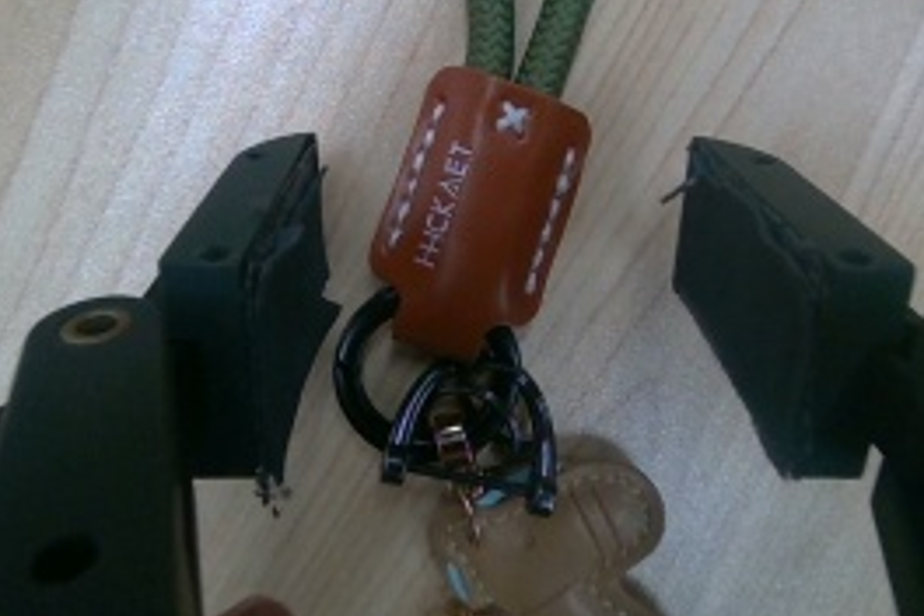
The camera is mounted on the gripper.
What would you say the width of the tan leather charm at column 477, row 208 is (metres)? 0.025m
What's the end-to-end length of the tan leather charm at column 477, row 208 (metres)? 0.040m
